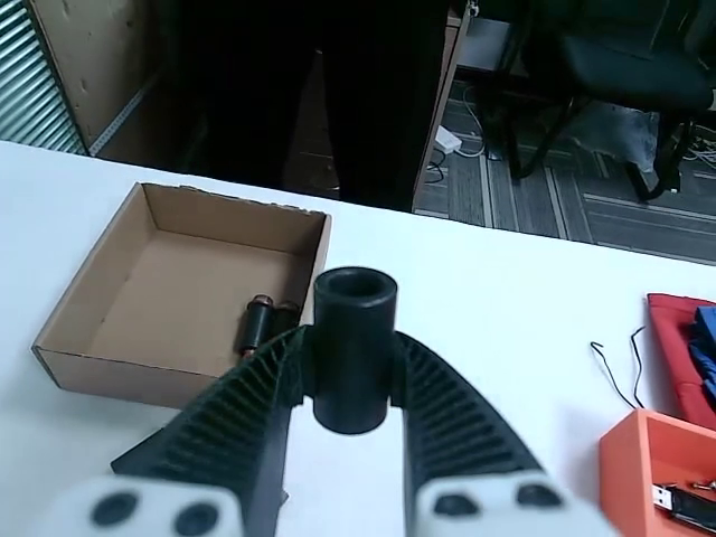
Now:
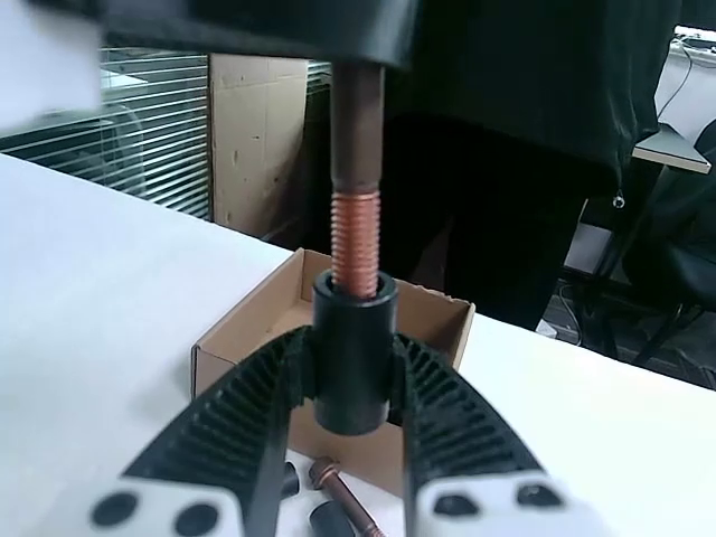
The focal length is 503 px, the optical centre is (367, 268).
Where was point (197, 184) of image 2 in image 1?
[27, 53]
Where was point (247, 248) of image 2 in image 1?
[87, 173]
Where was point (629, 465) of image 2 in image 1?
[479, 334]
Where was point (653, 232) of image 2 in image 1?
[548, 19]
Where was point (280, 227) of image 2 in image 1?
[148, 83]
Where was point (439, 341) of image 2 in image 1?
[306, 249]
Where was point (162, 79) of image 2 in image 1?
out of view
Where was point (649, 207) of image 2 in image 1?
out of view
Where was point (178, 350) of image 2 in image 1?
[35, 324]
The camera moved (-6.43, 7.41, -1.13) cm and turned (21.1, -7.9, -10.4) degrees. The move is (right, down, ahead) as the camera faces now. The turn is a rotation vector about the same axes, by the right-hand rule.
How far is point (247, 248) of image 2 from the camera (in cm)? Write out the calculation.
Match in image 1: (87, 173)
Lens distortion: small
Corrected for the turn = (87, 173) rotated by (-21.1, 7.9, 10.4) degrees = (179, 320)
Parallax in y = 320 - 248 = 72 px
Pixels from centre = 320 - 268 = 52 px
Depth = (focal length * move down - pixels from centre * move ahead) / parallax = (503 * 7.41 - 52 * (-1.13)) / 72 = (3727.23 - (-58.76)) / 72 = 3785.99 / 72 = 52.6 cm
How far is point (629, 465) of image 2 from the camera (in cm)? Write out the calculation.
Match in image 1: (479, 334)
Lens distortion: small
Corrected for the turn = (479, 334) rotated by (-21.1, 7.9, 10.4) degrees = (541, 581)
Parallax in y = 581 - 465 = 116 px
Pixels from centre = 581 - 268 = 313 px
Depth = (focal length * move down - pixels from centre * move ahead) / parallax = (503 * 7.41 - 313 * (-1.13)) / 116 = (3727.23 - (-353.69)) / 116 = 4080.92 / 116 = 35.2 cm
